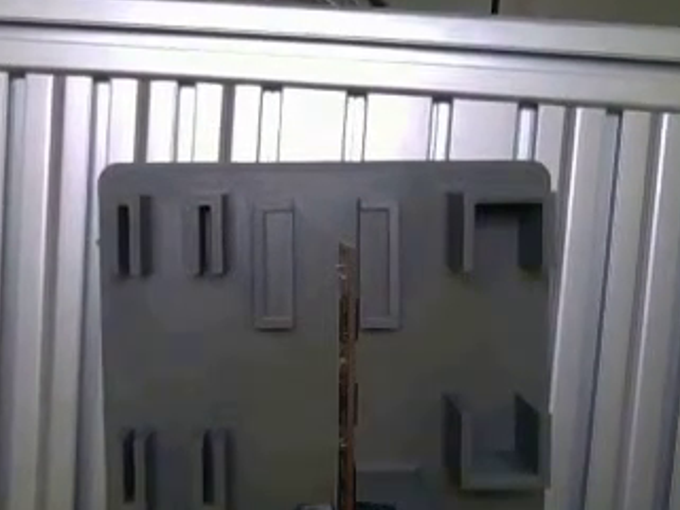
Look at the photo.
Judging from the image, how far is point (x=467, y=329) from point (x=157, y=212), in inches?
5.9 in.
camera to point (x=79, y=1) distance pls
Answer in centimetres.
37.6 cm.
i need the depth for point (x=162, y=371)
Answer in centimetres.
38.1 cm.
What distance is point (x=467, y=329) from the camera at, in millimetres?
388 mm.
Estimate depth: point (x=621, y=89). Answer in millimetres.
394 mm.
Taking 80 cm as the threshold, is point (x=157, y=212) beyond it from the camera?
No.
